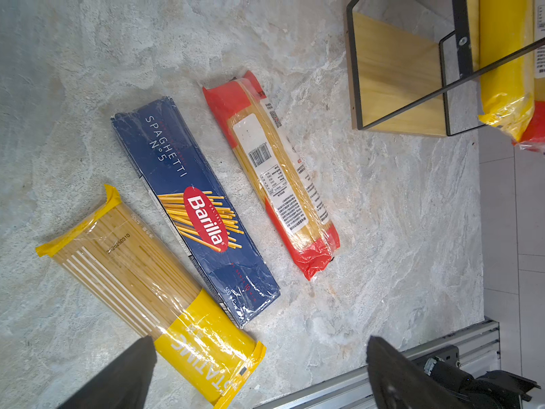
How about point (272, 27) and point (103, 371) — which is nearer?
point (103, 371)

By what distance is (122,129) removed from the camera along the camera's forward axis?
23.6 cm

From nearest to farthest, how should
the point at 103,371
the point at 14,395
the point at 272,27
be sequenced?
the point at 103,371 < the point at 14,395 < the point at 272,27

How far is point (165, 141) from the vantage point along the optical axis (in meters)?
0.257

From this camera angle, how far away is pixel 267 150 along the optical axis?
1.078ft

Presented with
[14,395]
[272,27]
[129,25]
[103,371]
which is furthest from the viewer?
[272,27]

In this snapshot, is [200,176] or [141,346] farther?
[200,176]

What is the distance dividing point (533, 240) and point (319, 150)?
0.642m

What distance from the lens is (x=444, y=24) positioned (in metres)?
0.652

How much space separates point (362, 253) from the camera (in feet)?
1.449

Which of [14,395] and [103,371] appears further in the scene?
[14,395]

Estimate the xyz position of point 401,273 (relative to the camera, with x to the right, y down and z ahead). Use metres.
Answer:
(0.273, 0.139, 0.490)

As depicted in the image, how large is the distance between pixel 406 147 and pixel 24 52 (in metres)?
0.631

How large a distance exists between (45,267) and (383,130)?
56.7cm

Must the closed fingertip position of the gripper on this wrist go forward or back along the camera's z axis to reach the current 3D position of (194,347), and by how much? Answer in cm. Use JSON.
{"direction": "forward", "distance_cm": 16.6}

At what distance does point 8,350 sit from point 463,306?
0.856 metres

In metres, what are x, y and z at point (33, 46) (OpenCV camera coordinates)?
(-0.247, -0.154, 0.232)

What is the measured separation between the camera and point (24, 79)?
0.742 ft

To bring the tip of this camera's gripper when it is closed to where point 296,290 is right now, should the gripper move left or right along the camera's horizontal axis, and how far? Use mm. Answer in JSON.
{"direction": "right", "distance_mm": 42}

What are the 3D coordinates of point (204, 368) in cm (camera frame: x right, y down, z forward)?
(-8.1, 18.4, 26.3)

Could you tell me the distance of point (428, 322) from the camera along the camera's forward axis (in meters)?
0.523

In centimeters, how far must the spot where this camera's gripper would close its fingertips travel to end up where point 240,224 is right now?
21.0

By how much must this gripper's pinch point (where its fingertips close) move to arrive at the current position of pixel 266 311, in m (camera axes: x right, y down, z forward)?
(-0.005, 0.097, 0.244)

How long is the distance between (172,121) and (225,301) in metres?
0.212

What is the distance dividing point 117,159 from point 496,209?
92.1 cm

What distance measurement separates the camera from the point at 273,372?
0.334m

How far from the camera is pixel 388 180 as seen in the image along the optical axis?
49.3 cm
